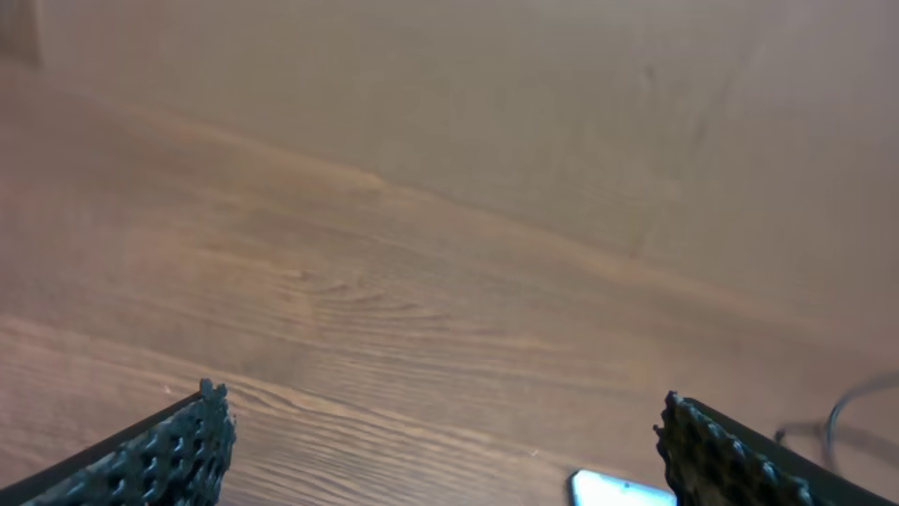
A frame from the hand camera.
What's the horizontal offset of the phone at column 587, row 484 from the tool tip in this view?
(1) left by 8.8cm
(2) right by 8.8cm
2
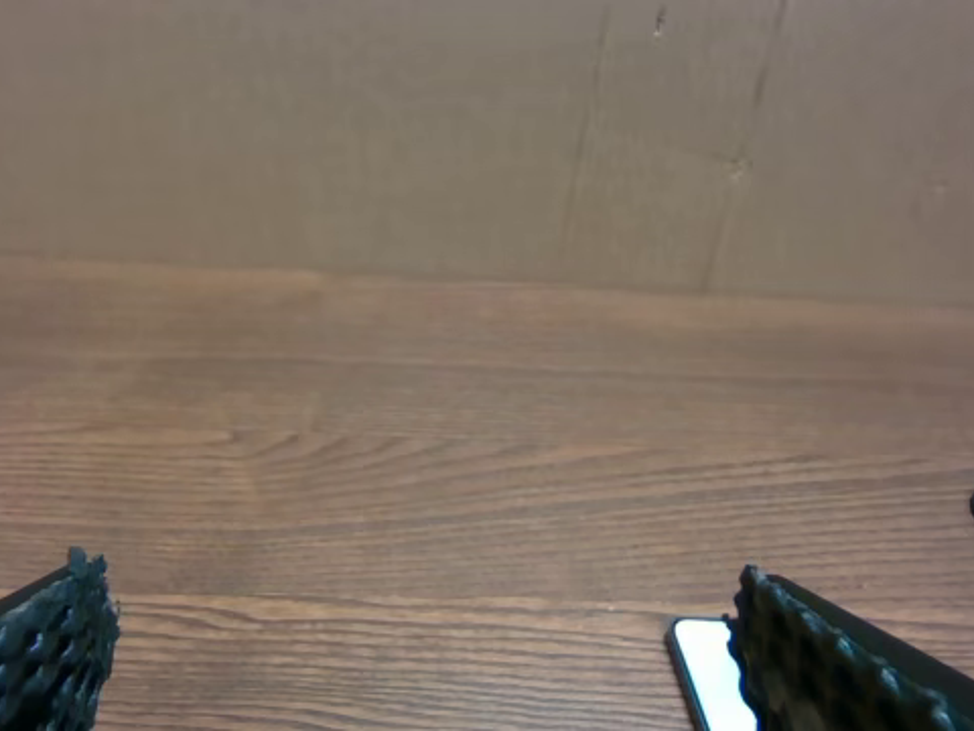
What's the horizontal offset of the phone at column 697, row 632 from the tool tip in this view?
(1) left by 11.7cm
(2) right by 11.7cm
2
